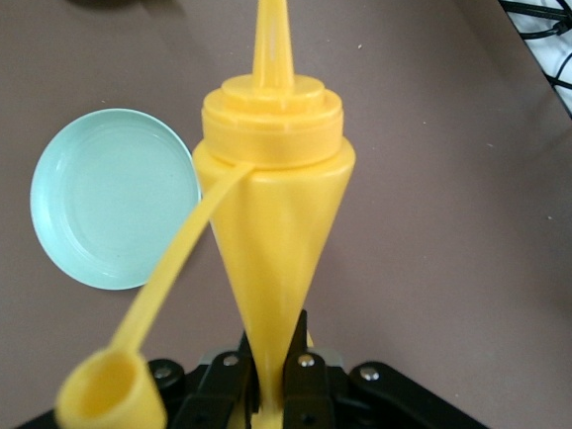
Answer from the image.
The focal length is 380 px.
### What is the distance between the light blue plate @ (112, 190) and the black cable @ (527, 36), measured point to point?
approximately 489 mm

